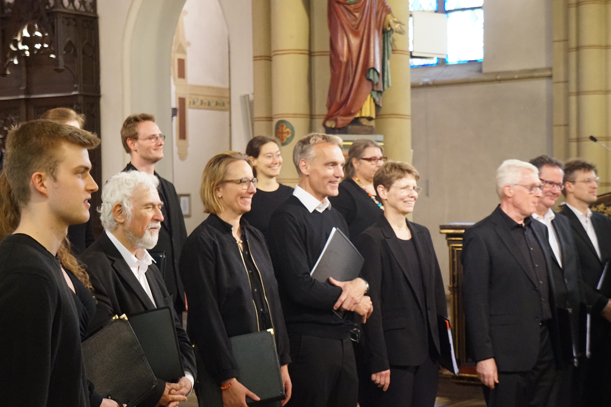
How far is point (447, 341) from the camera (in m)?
6.335
